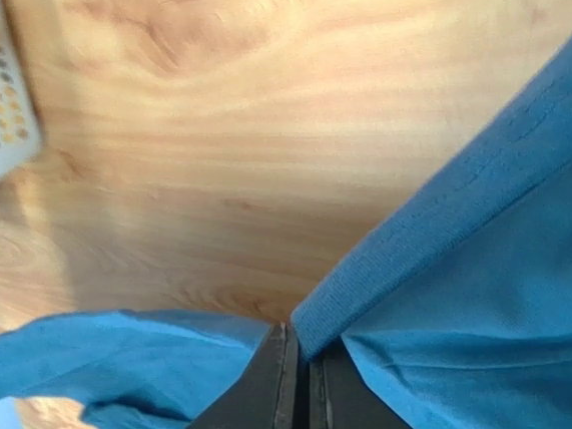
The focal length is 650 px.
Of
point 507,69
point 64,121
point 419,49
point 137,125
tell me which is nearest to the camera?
point 507,69

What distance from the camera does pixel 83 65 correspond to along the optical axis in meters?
0.457

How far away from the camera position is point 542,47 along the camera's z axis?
9.78 inches

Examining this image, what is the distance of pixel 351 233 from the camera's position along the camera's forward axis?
34.3cm

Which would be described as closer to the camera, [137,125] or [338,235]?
[338,235]

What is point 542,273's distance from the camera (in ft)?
0.816

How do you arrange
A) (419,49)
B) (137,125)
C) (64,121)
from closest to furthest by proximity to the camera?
1. (419,49)
2. (137,125)
3. (64,121)

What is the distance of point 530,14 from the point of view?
248 millimetres

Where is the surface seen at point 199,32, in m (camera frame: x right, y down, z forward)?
(-0.048, -0.101, 0.371)

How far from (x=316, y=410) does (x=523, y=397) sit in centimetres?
21.1

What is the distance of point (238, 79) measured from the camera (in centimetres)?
36.2

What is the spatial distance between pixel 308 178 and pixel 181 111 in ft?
0.332

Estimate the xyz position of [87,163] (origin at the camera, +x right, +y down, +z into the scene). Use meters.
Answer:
(-0.149, -0.037, 0.495)

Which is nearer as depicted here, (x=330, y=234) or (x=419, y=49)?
(x=419, y=49)

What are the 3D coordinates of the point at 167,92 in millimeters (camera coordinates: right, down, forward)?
(-72, -74, 405)

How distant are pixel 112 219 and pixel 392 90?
27.5 centimetres

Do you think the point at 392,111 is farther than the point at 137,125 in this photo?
No

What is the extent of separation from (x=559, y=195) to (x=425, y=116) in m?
0.074

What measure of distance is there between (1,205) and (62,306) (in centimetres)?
11.2

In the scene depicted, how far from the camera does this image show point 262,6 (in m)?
0.334

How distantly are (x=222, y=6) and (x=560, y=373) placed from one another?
0.812ft

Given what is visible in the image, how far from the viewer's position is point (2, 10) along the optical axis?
49.8cm

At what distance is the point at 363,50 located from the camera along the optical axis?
303 millimetres
